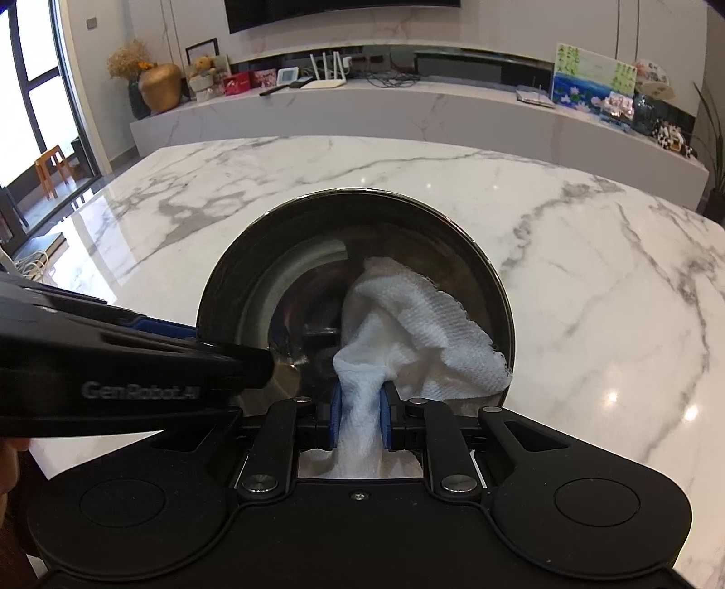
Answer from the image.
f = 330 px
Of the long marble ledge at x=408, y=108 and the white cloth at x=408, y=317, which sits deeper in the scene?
long marble ledge
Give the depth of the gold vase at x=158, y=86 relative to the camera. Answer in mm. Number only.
1545
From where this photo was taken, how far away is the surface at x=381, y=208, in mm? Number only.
113
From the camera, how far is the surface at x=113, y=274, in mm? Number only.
303
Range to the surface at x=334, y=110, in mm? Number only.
1319
